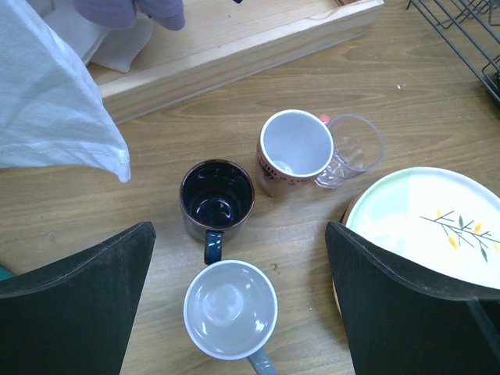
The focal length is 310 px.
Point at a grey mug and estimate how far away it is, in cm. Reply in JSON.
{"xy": [231, 309], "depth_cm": 29.1}
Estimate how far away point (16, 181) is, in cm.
31.3
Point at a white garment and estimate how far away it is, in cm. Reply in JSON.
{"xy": [55, 102], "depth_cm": 13.2}
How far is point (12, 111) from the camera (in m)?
0.138
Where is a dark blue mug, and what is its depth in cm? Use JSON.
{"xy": [217, 197], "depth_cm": 32.1}
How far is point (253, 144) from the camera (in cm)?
36.9
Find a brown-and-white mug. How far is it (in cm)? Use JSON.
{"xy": [294, 150], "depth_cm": 33.0}
